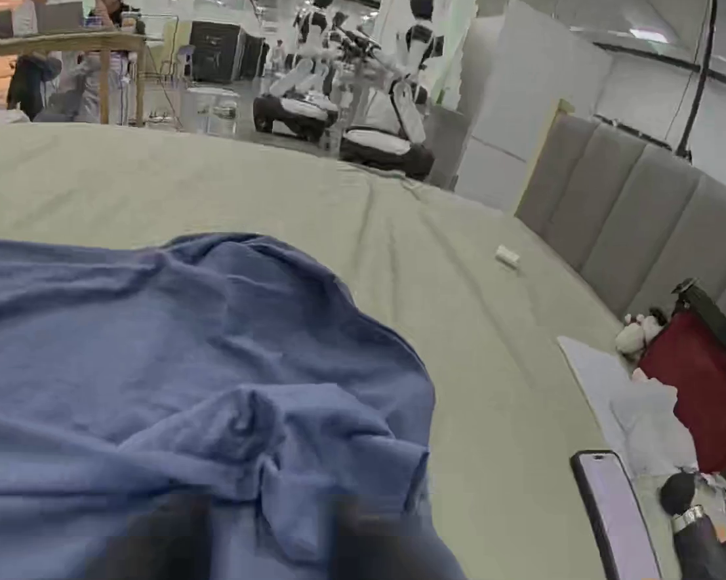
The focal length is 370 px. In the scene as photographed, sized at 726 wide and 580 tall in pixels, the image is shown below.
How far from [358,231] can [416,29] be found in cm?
247.4

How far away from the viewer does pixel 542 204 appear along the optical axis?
93.6cm

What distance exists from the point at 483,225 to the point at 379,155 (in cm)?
201.7

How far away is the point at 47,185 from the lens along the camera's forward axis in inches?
14.96

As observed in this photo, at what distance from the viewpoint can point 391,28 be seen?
15.305ft

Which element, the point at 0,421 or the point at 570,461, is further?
the point at 570,461

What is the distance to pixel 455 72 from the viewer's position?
3036 millimetres

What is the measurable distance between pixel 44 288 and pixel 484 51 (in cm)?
345.2

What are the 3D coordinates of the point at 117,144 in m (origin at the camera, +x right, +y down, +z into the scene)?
(-0.465, -0.306, 0.593)

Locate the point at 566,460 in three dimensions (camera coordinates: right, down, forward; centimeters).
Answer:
(19.4, 14.5, 29.1)

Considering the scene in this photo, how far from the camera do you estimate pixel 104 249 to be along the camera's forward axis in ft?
0.949

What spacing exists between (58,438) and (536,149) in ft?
3.879

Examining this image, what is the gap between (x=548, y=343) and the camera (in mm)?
457

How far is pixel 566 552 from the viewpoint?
21.0 cm

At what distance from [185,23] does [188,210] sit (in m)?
7.536

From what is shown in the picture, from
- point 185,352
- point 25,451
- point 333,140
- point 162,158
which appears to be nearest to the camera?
point 25,451

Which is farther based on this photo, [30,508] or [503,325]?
[503,325]

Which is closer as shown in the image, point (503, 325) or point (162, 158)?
point (503, 325)

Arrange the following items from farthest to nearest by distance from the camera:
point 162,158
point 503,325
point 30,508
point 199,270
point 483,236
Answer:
point 483,236 → point 162,158 → point 503,325 → point 199,270 → point 30,508

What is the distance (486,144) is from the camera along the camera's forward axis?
9.184ft

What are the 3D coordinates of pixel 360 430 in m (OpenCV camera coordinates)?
(0.001, 0.073, 0.187)

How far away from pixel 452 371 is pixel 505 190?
303.8cm

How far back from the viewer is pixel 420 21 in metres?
2.287
